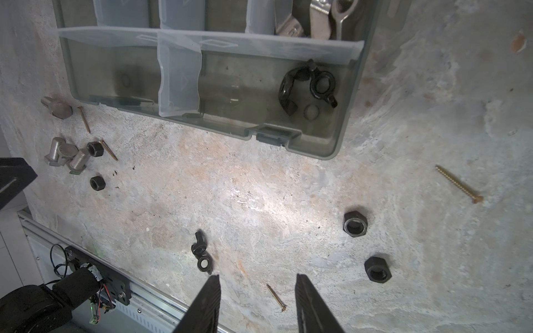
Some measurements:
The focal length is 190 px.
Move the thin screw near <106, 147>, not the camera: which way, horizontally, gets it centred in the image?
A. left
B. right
B
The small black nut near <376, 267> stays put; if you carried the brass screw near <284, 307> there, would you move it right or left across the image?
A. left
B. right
B
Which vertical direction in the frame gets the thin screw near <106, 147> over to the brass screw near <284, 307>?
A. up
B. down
B
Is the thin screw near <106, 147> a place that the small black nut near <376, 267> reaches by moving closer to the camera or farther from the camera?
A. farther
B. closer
A
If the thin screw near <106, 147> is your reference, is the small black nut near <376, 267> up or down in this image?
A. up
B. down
B
